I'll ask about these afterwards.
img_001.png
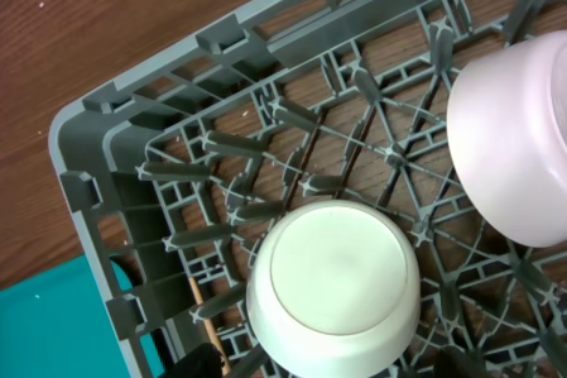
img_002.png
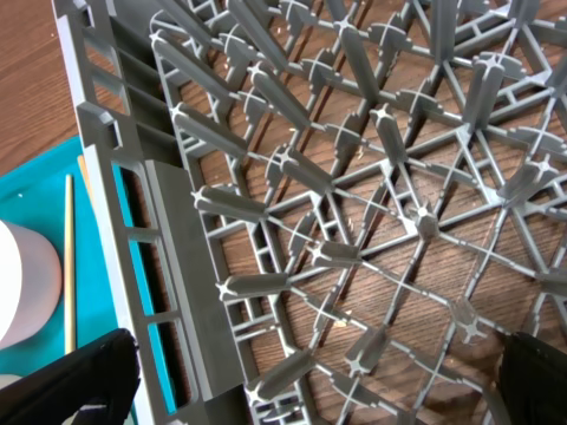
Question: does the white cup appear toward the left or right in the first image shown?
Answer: Right

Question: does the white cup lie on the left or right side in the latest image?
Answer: Left

